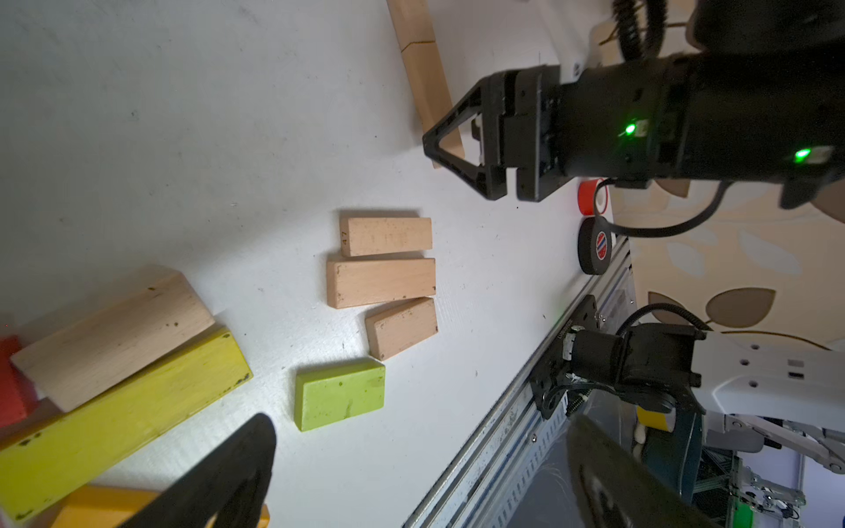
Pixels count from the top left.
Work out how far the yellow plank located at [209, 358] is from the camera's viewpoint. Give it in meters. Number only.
0.150

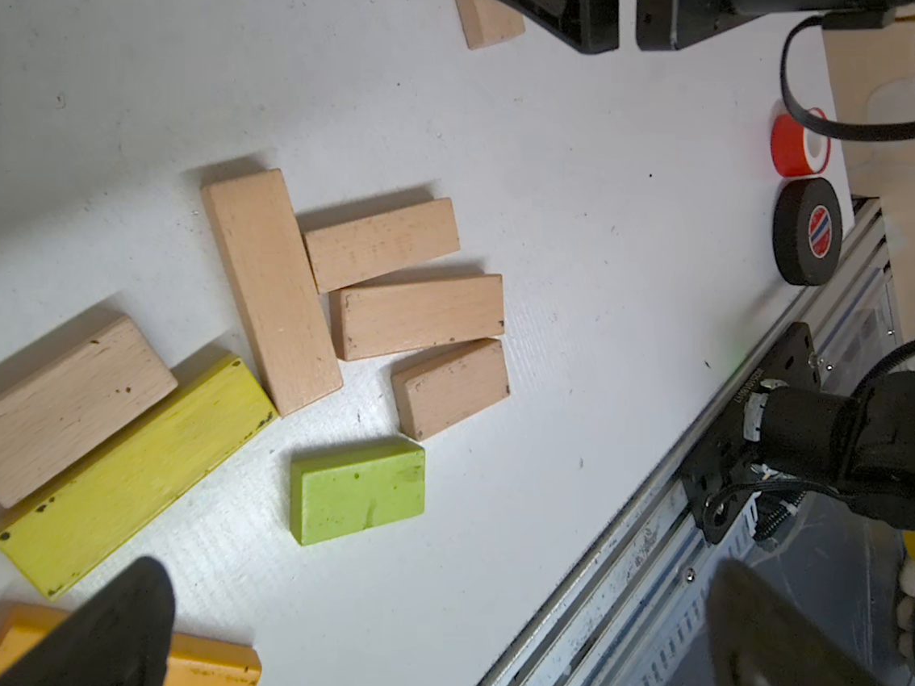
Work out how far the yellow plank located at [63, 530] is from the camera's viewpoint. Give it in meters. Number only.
0.177

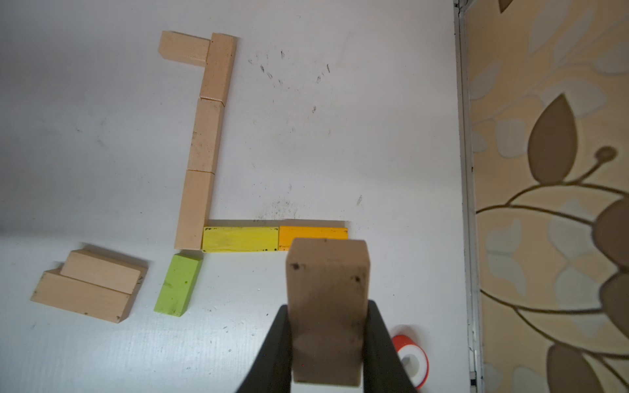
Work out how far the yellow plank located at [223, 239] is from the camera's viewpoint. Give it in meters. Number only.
0.276

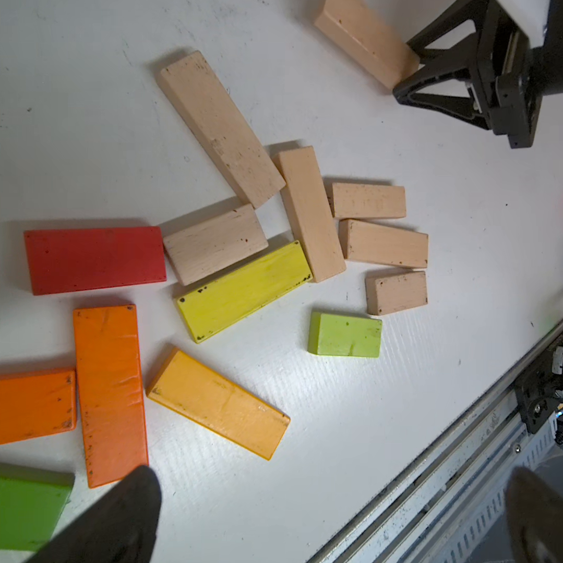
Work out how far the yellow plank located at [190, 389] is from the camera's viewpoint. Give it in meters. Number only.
0.206

